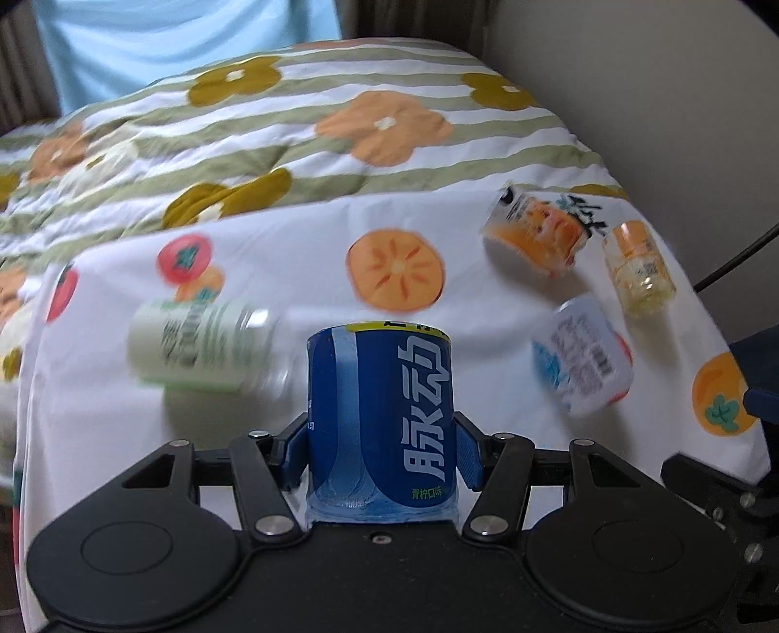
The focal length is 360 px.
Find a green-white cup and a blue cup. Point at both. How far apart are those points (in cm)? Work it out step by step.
Green-white cup: pixel (199, 345), depth ≈ 20.2 cm
Blue cup: pixel (382, 413), depth ≈ 11.9 cm
Gap across the image ≈ 11.4 cm
Depth gap = 20.2 - 11.9 = 8.3 cm
Straight-line distance = √(gap across the image² + depth gap²) = √(11.4² + 8.3²) = 14.1 cm
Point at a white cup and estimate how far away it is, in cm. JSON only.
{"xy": [579, 357], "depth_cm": 22.4}
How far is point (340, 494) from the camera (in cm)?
11.3
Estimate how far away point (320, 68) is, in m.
0.760
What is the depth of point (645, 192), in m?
0.695
